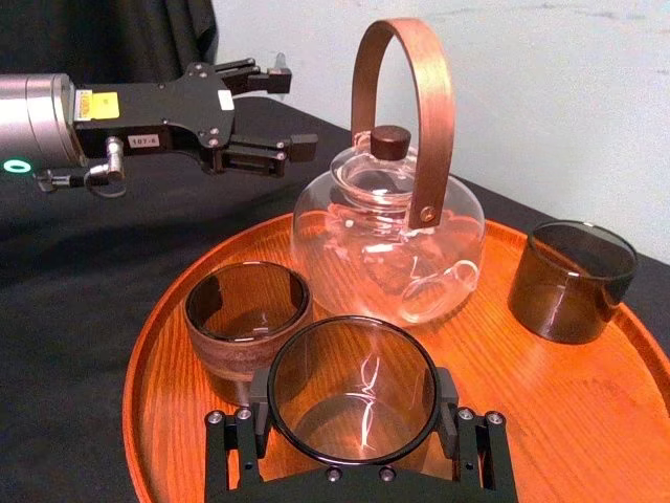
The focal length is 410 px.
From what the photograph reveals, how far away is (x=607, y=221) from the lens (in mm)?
388

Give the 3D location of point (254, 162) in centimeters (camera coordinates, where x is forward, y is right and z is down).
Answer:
(27.6, -5.5, -6.4)

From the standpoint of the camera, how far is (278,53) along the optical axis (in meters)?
0.706

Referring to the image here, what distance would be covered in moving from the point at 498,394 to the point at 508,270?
12.6cm

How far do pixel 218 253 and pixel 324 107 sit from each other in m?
0.405

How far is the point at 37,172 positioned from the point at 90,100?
0.188 feet

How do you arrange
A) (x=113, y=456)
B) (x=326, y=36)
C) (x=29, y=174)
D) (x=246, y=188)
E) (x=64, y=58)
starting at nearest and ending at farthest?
(x=113, y=456) → (x=29, y=174) → (x=246, y=188) → (x=326, y=36) → (x=64, y=58)

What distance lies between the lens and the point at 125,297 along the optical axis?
326mm

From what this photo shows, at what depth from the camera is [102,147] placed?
26.2 centimetres

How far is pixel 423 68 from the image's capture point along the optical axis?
0.671ft

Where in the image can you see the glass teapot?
(388, 247)

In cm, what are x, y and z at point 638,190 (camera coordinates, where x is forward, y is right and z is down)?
(35.8, 26.4, -5.9)

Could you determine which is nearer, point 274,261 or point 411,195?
point 411,195

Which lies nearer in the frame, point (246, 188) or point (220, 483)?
point (220, 483)

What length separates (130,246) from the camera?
1.257ft

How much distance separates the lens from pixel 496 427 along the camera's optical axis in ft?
0.487

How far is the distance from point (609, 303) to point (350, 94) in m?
0.465

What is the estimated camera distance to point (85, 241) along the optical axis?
391 mm
